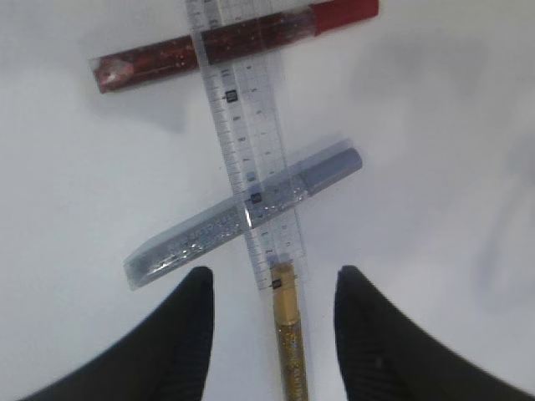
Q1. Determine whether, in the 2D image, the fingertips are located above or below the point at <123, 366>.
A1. Above

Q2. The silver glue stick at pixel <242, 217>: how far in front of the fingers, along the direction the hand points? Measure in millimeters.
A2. ~85 millimeters

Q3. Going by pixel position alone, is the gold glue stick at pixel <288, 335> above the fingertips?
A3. No

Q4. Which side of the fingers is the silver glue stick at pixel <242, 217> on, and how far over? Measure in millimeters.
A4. Left: 15 millimeters

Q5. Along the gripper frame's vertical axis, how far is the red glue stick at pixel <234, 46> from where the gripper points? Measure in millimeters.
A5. Up: 65 millimeters

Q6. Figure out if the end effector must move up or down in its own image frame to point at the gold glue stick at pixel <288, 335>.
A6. Down

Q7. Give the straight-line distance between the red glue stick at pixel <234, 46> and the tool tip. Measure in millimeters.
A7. ~112 millimeters

